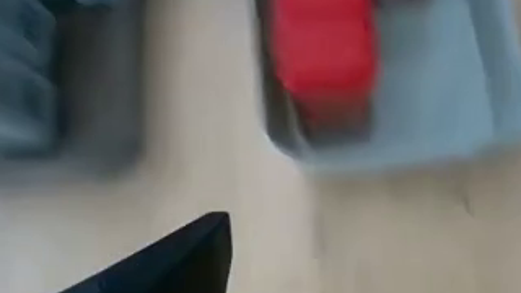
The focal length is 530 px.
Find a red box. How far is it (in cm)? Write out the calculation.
Location: (323, 33)
Endpoints: (272, 52), (374, 44)
Span in pixels = sqrt((374 - 272)**2 + (52 - 44)**2) = 102 px
Real span ~ 4.8 cm
Distance from the camera = focal length * real span / span in pixels = 530 * 4.8 / 102 = 24.9 cm
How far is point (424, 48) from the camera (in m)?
0.34
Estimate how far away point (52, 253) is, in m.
0.32
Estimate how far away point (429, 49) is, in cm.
33.8
